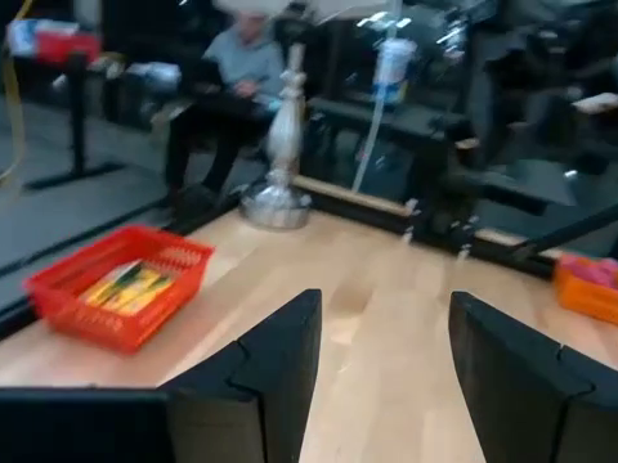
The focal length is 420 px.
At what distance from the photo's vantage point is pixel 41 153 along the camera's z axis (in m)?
3.39

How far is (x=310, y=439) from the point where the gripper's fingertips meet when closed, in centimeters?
28.7

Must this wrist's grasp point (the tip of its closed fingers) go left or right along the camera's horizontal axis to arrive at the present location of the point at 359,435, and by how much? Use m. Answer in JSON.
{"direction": "right", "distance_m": 0.025}

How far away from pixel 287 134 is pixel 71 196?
2574 mm

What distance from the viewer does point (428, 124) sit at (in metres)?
1.23

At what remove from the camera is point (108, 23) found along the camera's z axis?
11.596ft

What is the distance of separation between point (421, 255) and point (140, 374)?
1.658ft

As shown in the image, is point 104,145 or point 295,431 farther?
point 104,145

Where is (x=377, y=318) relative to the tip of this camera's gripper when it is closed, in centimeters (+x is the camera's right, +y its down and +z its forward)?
(7.0, 9.1, 42.1)

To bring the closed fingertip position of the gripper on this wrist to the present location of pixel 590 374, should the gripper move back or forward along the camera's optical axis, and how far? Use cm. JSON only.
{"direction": "back", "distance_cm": 4.8}

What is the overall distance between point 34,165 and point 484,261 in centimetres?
335.8

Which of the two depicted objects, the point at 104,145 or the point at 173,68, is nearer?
the point at 173,68

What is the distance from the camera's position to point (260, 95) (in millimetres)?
2289

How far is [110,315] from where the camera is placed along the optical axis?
1.239 feet

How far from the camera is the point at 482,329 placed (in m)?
0.08

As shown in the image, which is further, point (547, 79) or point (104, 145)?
point (104, 145)

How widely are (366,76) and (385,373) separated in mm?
1238

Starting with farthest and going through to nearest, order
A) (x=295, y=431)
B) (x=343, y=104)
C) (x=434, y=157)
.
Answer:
(x=343, y=104) → (x=434, y=157) → (x=295, y=431)

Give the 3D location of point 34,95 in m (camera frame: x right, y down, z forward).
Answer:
(-2.527, -1.257, 4.068)

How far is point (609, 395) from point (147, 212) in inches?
114.51

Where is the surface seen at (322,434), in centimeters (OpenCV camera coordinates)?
(1.2, 17.4, 35.5)

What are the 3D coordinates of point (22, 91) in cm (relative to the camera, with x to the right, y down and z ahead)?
(-262.2, -128.7, 405.9)

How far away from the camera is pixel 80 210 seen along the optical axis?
2.65 m

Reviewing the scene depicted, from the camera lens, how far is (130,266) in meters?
0.48

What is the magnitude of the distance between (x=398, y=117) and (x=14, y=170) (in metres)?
2.88

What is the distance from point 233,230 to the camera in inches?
27.26

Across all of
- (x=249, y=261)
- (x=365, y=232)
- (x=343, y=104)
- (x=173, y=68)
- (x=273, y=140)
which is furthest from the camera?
(x=173, y=68)
